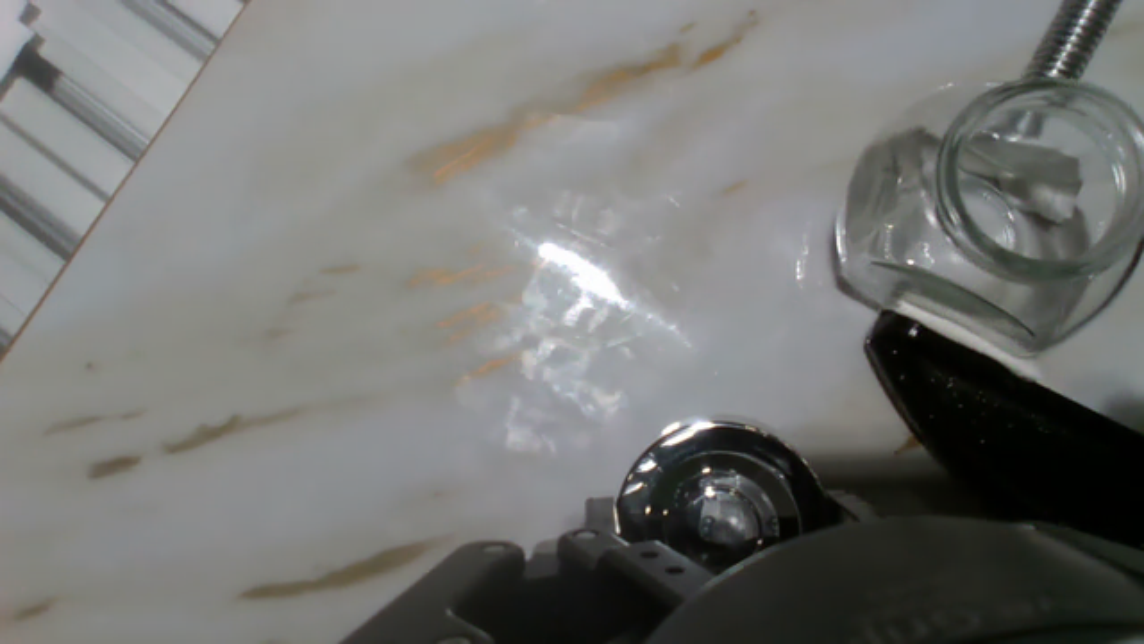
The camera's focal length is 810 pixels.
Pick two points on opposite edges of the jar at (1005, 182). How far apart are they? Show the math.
Real span ≈ 6.9 cm
Edge pixels: (957, 326), (1040, 80)
Span in the image = √((1040 - 957)² + (326 - 80)²) = 260 px
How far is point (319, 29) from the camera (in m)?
0.297
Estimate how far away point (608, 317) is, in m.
0.279
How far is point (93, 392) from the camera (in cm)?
29.4
